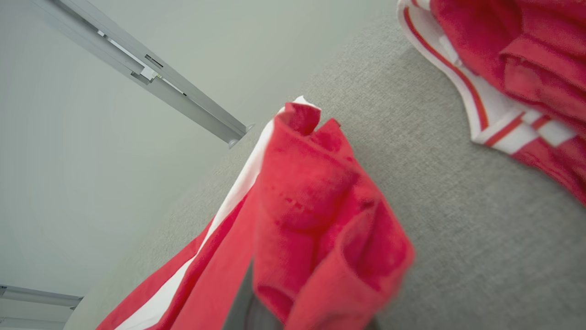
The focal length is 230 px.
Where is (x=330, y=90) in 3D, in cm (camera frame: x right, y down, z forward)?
(3.6, -7.1, 21.7)

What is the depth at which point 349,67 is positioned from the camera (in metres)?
0.22

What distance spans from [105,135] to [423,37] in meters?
0.67

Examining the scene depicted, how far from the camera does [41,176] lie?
55.8 cm

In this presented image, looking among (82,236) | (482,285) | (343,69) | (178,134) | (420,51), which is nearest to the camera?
(482,285)

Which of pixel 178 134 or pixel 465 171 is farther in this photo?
pixel 178 134

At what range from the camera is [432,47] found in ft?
0.49

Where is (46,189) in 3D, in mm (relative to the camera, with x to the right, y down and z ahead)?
(-669, 70, 583)

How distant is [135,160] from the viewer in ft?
1.96

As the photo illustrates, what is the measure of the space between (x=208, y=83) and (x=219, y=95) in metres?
0.04

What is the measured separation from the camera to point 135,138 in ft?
1.84

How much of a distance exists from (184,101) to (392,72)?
49.8 centimetres

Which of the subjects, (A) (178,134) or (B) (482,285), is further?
(A) (178,134)

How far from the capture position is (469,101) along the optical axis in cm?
11.8

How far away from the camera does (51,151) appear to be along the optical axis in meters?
0.52

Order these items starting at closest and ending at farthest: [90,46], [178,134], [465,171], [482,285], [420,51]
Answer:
1. [482,285]
2. [465,171]
3. [420,51]
4. [90,46]
5. [178,134]

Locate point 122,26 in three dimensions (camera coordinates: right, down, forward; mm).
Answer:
(-323, -261, 413)

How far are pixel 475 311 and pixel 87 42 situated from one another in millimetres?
644

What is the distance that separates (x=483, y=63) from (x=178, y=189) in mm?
747

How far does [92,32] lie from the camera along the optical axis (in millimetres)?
412

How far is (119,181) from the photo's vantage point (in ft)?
2.05

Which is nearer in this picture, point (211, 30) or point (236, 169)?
point (236, 169)

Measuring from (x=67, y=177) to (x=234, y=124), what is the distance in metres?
0.47
